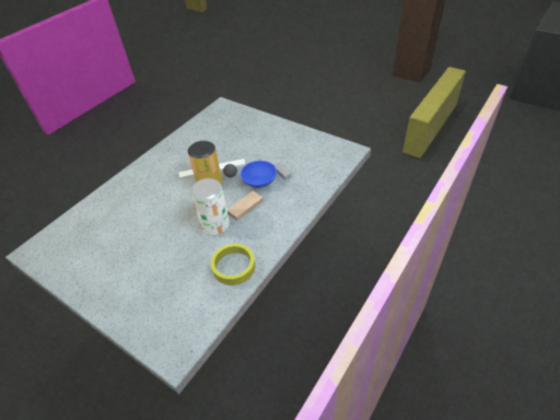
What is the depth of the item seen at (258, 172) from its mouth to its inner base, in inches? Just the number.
1.2
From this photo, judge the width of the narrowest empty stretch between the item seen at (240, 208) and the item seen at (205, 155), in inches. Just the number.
3.0
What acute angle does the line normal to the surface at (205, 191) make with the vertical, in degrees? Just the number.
2
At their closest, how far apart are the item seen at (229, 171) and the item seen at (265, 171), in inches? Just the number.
0.8
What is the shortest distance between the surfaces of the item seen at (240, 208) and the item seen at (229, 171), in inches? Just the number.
3.1
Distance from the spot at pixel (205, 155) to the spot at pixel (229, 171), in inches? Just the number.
4.3
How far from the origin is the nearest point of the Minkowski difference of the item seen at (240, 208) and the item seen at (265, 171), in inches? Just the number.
0.3
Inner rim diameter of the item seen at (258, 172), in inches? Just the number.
3.4
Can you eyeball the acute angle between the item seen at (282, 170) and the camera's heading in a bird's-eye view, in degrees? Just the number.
30
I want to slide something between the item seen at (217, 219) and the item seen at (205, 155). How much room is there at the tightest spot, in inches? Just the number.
2.9
